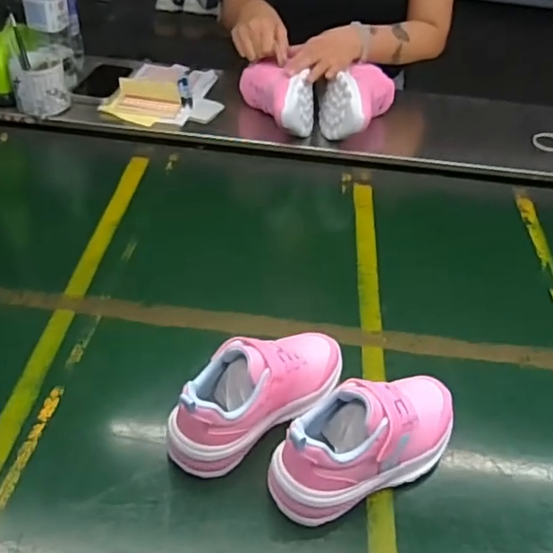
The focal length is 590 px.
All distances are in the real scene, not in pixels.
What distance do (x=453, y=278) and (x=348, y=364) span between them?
46.5 centimetres

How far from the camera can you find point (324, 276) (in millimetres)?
1118

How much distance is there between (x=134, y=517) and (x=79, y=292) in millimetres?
294

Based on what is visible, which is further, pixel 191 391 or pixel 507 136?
pixel 507 136

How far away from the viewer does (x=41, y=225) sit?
111.8 centimetres

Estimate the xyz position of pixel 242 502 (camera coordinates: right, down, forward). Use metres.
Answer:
(-0.030, 0.202, 0.528)

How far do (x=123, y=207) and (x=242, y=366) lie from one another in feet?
1.337

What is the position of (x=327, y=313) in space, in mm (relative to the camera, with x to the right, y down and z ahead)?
(99, 71, 1135)

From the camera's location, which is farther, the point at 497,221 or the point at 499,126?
the point at 499,126

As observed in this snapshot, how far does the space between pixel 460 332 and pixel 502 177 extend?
0.889 ft

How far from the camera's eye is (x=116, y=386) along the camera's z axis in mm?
628

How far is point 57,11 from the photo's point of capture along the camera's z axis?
959 millimetres

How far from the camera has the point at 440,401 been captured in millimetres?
568

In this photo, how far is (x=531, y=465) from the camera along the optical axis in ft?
1.896

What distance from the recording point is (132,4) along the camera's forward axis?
6.385 ft

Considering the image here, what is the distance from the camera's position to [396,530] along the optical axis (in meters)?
0.514

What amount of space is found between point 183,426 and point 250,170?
2.005ft

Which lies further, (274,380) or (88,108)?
(88,108)

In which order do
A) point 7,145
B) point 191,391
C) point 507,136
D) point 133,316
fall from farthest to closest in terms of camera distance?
point 507,136 > point 7,145 > point 133,316 > point 191,391

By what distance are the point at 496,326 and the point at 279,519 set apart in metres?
0.603

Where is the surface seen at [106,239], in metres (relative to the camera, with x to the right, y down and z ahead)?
(-0.225, -0.049, 0.782)

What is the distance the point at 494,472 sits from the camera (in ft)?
1.847

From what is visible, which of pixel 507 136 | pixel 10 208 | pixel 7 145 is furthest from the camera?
pixel 507 136
